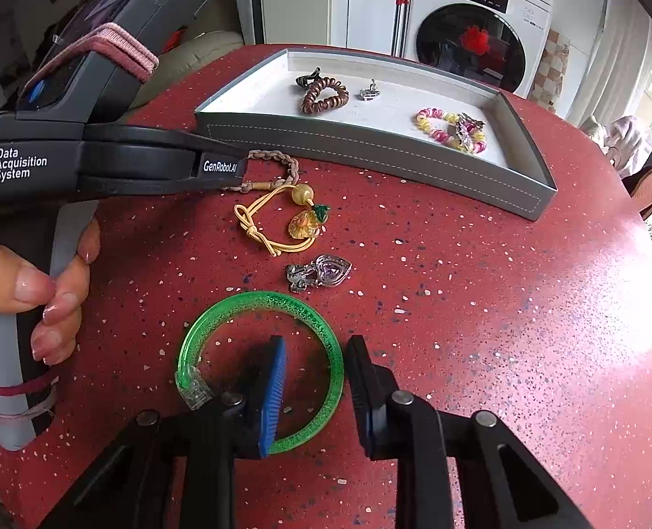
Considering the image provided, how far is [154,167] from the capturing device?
0.070 meters

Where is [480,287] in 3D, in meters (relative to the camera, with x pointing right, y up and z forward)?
(0.093, -0.013, 0.151)

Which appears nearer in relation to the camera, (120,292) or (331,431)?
(331,431)

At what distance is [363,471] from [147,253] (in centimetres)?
17.7

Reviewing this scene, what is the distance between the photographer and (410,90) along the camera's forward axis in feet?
0.976

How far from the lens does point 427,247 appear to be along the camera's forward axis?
0.543 feet

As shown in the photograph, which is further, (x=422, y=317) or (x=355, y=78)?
(x=355, y=78)

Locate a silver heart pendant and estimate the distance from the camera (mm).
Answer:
[320, 272], 147 mm

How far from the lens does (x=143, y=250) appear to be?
0.524ft

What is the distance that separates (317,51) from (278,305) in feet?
1.128

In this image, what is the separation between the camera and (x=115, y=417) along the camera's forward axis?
0.102m

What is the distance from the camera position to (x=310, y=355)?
12.9cm

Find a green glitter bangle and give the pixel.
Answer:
(314, 318)

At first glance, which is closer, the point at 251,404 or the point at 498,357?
the point at 251,404

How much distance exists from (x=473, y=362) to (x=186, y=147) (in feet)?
0.522

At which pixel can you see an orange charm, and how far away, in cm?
[277,223], 17.2 cm

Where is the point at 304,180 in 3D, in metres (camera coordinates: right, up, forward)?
(-0.015, 0.060, 0.194)

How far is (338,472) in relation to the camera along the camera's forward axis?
9.9 cm

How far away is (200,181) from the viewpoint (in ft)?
0.293

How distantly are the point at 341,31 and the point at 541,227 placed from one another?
50.98 inches
